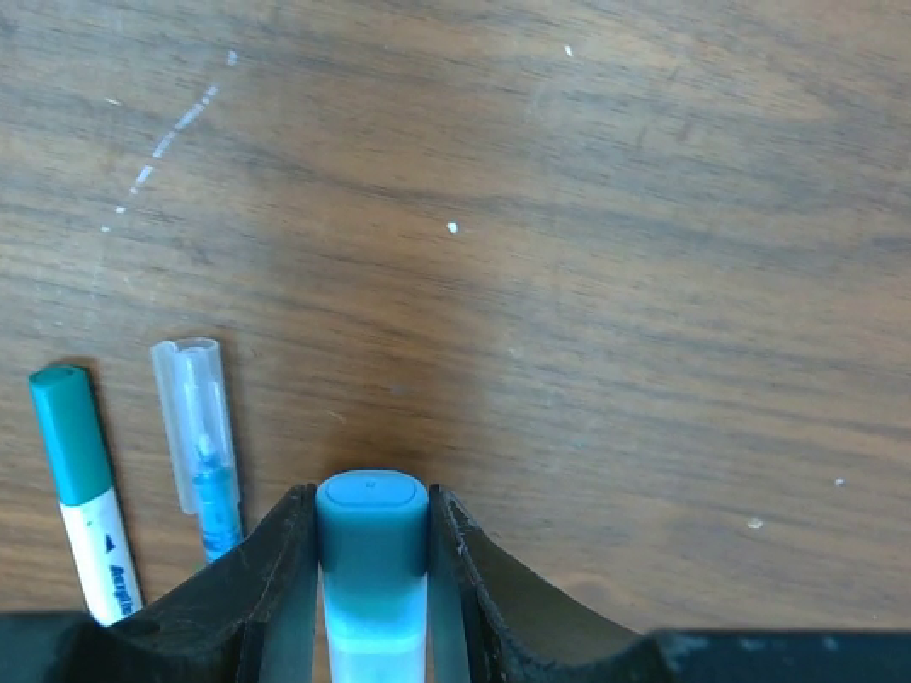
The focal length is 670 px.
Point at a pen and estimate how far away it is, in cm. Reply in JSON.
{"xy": [62, 390], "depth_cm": 14.4}
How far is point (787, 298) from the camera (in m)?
0.140
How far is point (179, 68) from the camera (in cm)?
12.4
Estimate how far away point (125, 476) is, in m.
0.163
